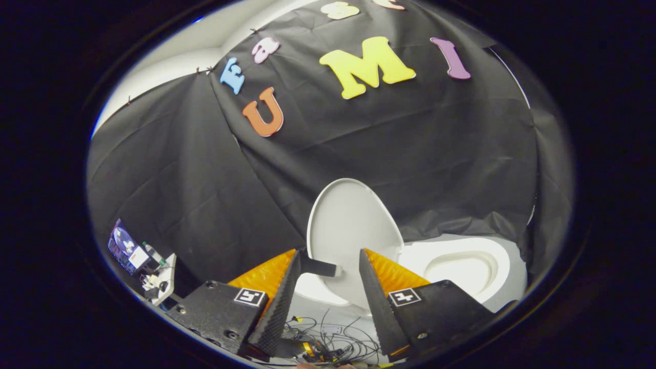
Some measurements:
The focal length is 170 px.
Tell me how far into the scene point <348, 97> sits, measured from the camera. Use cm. Roughly 74.5cm
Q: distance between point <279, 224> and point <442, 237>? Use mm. Roughly 1282mm
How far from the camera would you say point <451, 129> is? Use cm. Roughly 66.4cm
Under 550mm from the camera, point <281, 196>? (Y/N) N
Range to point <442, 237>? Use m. Roughly 0.992m
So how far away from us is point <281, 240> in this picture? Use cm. Roughly 125.5cm
